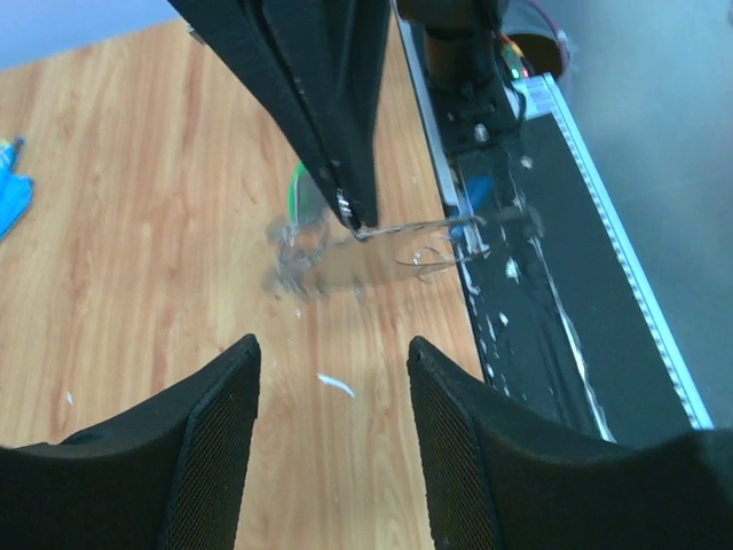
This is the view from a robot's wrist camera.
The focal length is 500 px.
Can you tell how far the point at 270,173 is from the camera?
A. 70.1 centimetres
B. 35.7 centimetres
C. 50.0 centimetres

C

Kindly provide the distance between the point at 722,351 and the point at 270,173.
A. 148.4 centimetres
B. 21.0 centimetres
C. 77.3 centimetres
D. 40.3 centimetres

D

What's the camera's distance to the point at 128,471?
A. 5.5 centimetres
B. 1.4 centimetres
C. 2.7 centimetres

A

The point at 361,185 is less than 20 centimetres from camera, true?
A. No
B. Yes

B

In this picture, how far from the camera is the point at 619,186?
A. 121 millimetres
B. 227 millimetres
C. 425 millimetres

C

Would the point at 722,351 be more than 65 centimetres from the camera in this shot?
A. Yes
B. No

B

